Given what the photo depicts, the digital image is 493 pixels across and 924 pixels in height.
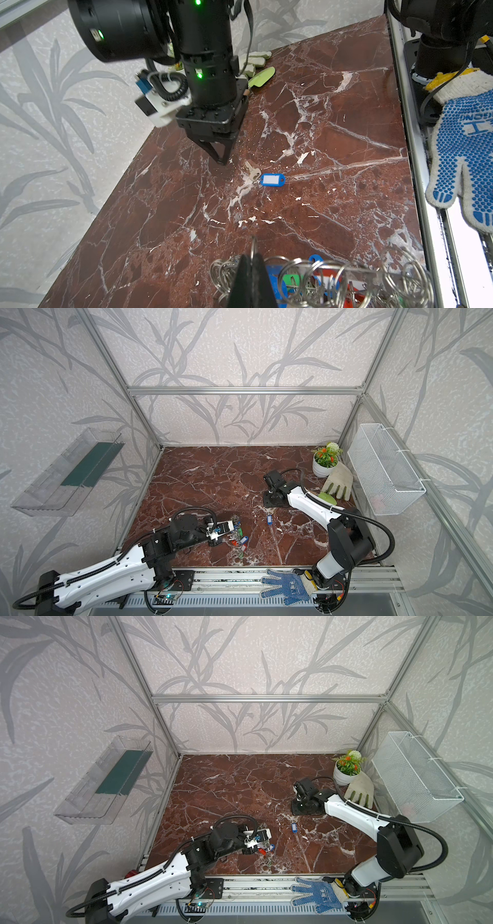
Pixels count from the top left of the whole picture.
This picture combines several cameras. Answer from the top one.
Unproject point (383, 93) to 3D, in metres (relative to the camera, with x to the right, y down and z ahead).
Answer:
(0.248, -0.102, 0.342)

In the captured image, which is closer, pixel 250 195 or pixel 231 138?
pixel 231 138

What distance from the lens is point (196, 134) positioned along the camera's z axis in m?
0.237

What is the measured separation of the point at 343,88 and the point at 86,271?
673mm

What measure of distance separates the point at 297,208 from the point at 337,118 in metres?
0.181

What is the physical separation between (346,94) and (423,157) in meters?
0.174

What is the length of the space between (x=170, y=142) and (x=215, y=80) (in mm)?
434

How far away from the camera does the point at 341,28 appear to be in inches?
20.25

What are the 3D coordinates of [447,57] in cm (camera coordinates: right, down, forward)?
(28.4, -12.8, 26.4)

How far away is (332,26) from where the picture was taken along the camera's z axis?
0.577 metres

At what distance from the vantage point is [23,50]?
1.560 ft

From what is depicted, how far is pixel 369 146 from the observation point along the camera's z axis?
0.984ft

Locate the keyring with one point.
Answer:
[348,277]

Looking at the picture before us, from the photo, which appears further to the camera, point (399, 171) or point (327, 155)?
point (327, 155)

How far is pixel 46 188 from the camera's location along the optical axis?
49.8 centimetres

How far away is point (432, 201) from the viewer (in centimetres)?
22.1

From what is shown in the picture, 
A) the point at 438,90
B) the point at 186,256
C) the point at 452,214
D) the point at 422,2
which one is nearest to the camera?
the point at 452,214

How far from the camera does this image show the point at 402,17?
10.42 inches
